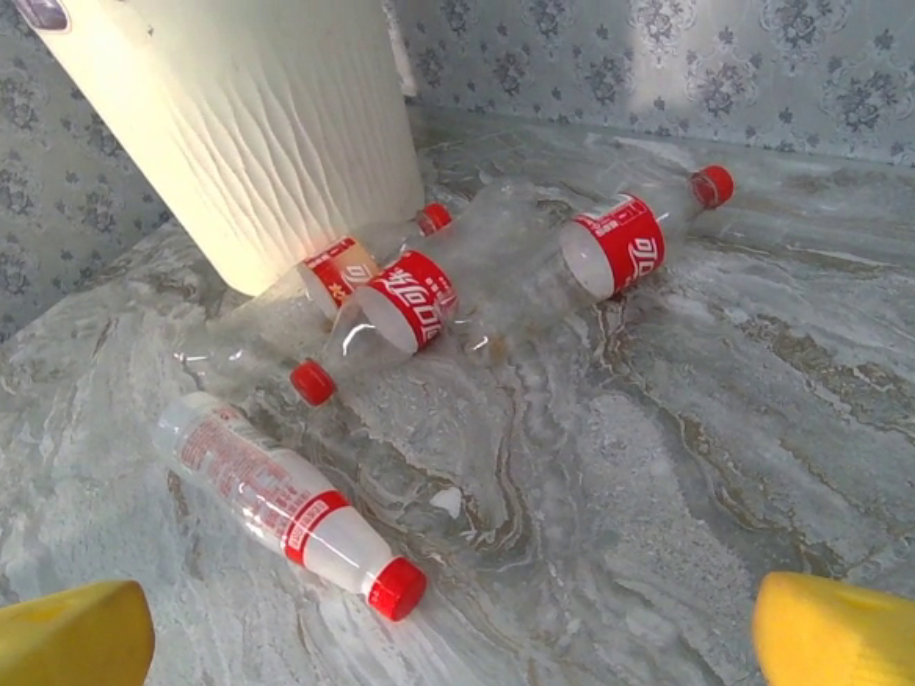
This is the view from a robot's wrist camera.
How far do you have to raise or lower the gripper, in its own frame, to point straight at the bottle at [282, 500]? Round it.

It's 5 inches down in the gripper's frame.

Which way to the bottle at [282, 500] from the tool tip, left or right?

From what I can see, left.

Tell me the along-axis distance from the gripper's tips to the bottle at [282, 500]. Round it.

Approximately 8 inches.

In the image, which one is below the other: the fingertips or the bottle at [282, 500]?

The fingertips appear below the bottle at [282, 500] in the image.

